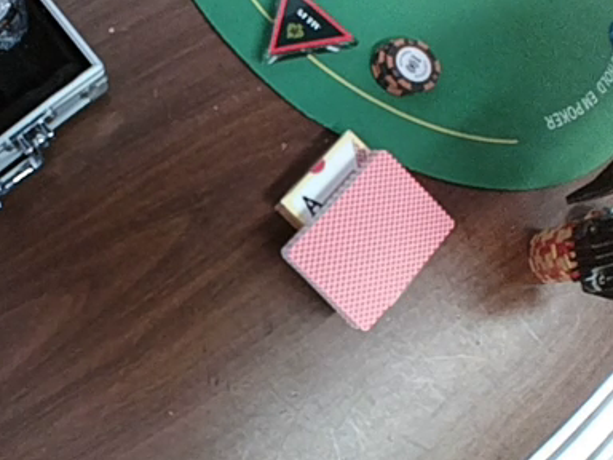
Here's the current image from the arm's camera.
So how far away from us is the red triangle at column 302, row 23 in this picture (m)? 0.344 meters
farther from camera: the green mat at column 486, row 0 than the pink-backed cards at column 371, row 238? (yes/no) yes
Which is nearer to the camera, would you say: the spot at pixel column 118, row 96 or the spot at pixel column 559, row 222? the spot at pixel column 118, row 96
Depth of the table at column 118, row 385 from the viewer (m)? 0.294 meters
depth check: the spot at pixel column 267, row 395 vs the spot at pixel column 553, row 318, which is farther the spot at pixel column 553, row 318
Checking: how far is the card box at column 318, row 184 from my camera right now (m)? 0.321 meters
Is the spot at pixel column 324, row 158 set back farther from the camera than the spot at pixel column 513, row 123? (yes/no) no
